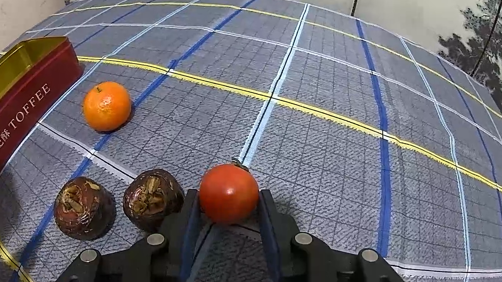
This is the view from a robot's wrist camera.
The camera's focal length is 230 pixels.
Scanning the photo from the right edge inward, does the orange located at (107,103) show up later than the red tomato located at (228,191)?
yes
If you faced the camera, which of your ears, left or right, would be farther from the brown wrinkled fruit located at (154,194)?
left
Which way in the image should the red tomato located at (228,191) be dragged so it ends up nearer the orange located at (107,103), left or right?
left
